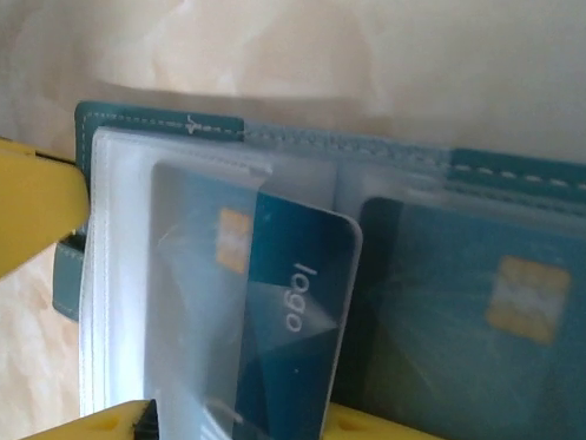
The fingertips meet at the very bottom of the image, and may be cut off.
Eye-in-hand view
TCP vertical move in camera frame for the card holder seen at (160, 125): up
the gold chip seen at (491, 314) offset from gripper (L/R): right: 4.0 cm
range to the blue card seen at (290, 337) from gripper tips: 2.7 cm
hand lateral shift for the card holder seen at (160, 125): left: 1.6 cm
end effector to the card holder seen at (160, 125) axial: 4.5 cm
